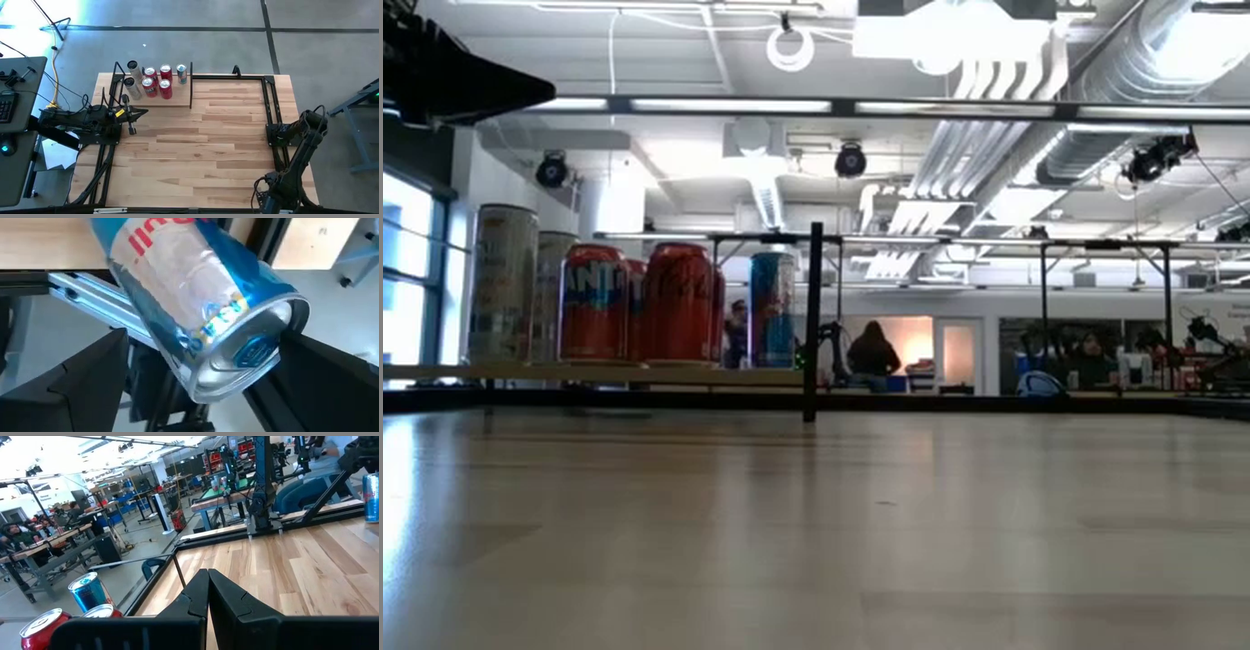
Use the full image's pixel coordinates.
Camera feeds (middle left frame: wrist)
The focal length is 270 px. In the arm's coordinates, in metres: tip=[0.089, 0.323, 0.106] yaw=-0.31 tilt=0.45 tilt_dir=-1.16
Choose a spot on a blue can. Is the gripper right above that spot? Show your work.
Blue can: pixel (188, 327)
Spot straight below the gripper: (210, 339)
Gap right in the image ≈ -0.012 m
Gap up in the image ≈ 0.022 m
Image right, in the arm's axes = (cos(yaw), sin(yaw)) = (cos(-0.31), sin(-0.31)) = (0.952, -0.305)
Image up, in the arm's axes = (-sin(yaw), cos(yaw)) = (0.305, 0.952)
Move = gap right × image right + gap up × image up = -0.012 × (0.952, -0.305) + 0.022 × (0.305, 0.952) = (-0.005, 0.025) m
New position = tip + move = (0.089, 0.323) + (-0.005, 0.025) = (0.084, 0.348) m
Distance to move = √((-0.005)² + 0.025²) = 0.025 m
Lined up (within 0.02 m)? 0.025 ≥ 0.02, so no
